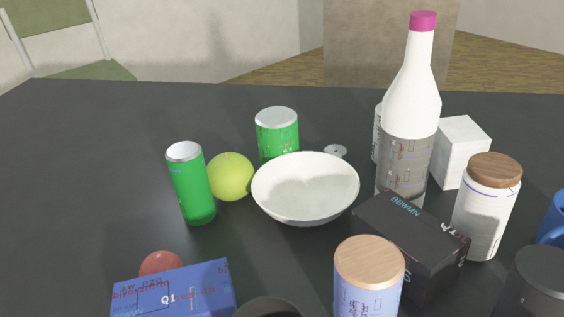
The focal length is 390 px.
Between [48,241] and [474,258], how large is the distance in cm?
63.5

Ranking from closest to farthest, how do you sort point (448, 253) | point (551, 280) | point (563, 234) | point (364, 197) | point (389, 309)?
point (551, 280), point (389, 309), point (448, 253), point (563, 234), point (364, 197)

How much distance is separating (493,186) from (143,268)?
0.438m

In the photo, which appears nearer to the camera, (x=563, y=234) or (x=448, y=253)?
(x=448, y=253)

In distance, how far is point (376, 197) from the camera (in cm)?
54.1

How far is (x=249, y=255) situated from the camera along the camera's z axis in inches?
22.43

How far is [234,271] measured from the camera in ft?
1.797

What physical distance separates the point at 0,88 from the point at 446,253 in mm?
2438

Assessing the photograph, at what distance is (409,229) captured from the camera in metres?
0.488

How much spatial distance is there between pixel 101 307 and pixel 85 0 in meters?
1.942

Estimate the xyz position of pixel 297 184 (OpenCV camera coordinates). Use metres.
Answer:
(0.027, 0.045, 0.679)

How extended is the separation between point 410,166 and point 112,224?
1.568ft

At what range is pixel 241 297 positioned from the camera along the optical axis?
0.512m

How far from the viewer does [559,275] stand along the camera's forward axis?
0.366m

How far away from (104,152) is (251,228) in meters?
0.406

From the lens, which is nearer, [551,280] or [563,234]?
[551,280]

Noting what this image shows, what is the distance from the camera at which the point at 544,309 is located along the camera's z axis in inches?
14.37

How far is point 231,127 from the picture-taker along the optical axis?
0.866 metres

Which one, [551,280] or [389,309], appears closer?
[551,280]

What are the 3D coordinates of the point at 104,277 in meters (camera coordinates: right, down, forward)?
(-0.252, 0.169, 0.555)

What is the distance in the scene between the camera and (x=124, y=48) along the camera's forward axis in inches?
94.99

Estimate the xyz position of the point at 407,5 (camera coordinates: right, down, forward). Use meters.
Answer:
(0.678, -0.828, 2.111)

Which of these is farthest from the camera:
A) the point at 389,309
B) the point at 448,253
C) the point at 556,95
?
the point at 556,95
